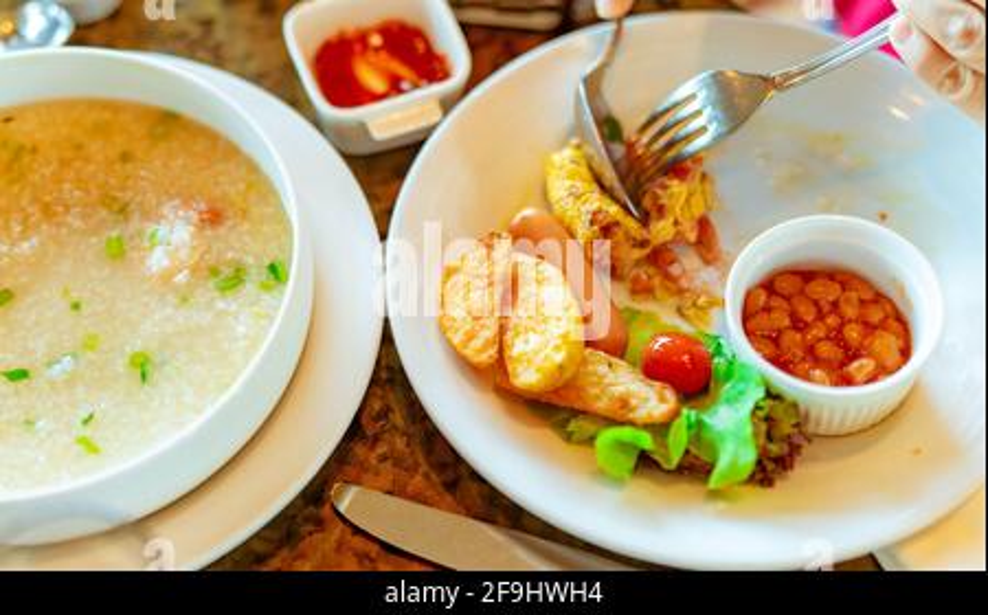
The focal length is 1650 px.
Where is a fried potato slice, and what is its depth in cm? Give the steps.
Position in the image: (609, 392)
Endpoints: (497, 376), (677, 403)
Apparent size = sqrt((677 - 497)^2 + (403 - 376)^2) = 182 px
Real size ≈ 6.7 cm
Depth = focal length * real size / apparent size = 1650 * 6.7 / 182 = 60.7 cm
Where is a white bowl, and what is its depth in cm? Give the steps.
Position in the image: (863, 262)
Endpoints: (806, 218), (883, 418)
Apparent size = sqrt((883 - 806)^2 + (418 - 218)^2) = 214 px
Real size ≈ 8.0 cm
Depth = focal length * real size / apparent size = 1650 * 8.0 / 214 = 61.7 cm
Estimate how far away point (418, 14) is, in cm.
72.4
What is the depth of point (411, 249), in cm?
64.6
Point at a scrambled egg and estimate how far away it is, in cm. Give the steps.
Position in the image: (613, 220)
Endpoints: (547, 196), (701, 218)
Apparent size = sqrt((701 - 547)^2 + (218 - 196)^2) = 156 px
Real size ≈ 6.2 cm
Depth = focal length * real size / apparent size = 1650 * 6.2 / 156 = 65.6 cm
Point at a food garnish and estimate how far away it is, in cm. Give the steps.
Position in the image: (710, 429)
Endpoints: (600, 462), (789, 407)
Apparent size = sqrt((789 - 600)^2 + (462 - 407)^2) = 197 px
Real size ≈ 7.1 cm
Depth = focal length * real size / apparent size = 1650 * 7.1 / 197 = 59.5 cm
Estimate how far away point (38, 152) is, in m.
0.653
